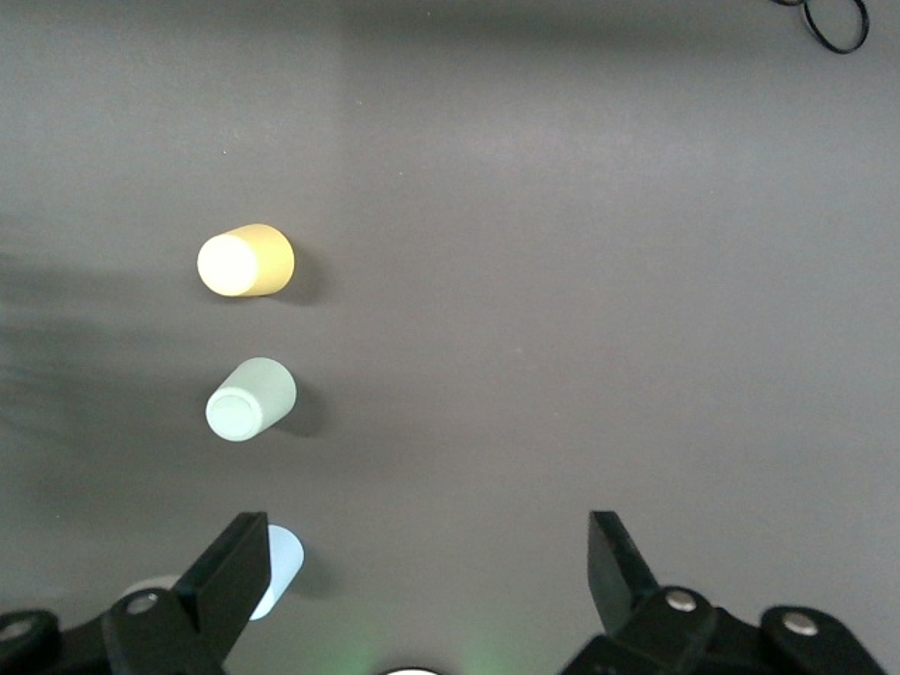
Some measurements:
What's the grasp width for the yellow cup?
(a) 11 cm (b) 6 cm (c) 4 cm (d) 2 cm
(b) 6 cm
Distance of the yellow cup from the lens?
(a) 28 cm (b) 49 cm (c) 16 cm
(b) 49 cm
